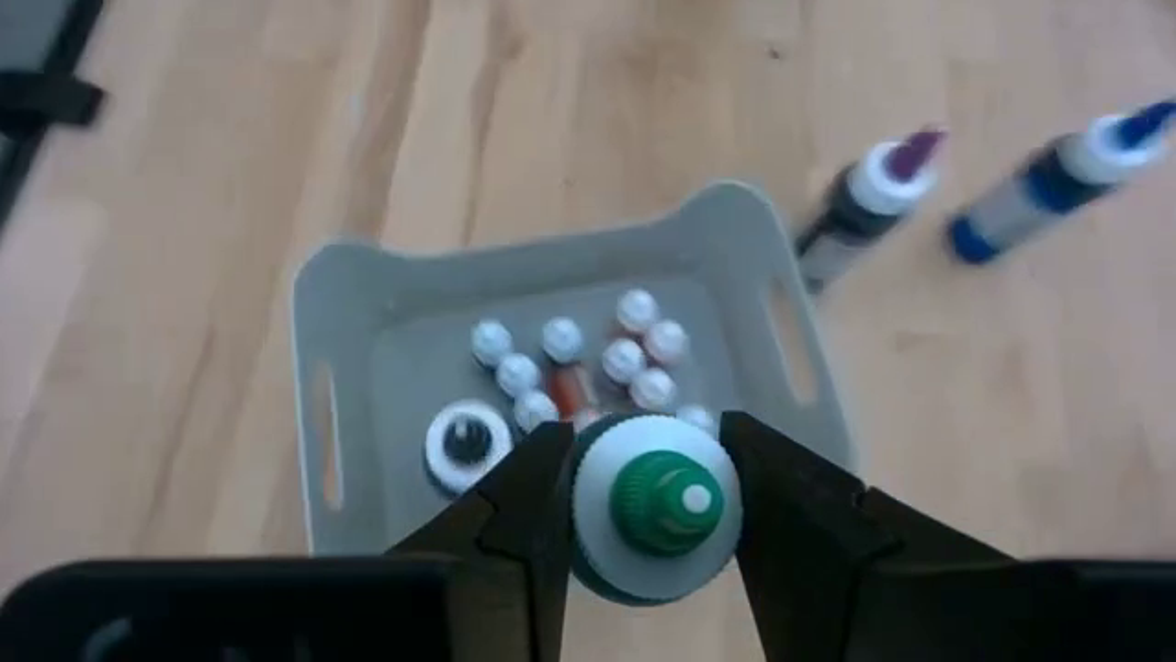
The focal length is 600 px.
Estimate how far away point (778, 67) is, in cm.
37.1
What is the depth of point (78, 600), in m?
0.034
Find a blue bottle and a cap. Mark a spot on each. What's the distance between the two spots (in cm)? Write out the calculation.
Blue bottle: at (1092, 159), depth ≈ 25.9 cm
Cap: at (667, 493), depth ≈ 7.6 cm
Difference in the image plane ≈ 23.1 cm
Depth difference = 25.9 − 7.6 = 18.3 cm
Total distance = √(difference in the image plane² + depth difference²) = √(23.1² + 18.3²) = 29.5 cm
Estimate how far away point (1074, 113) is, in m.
0.381
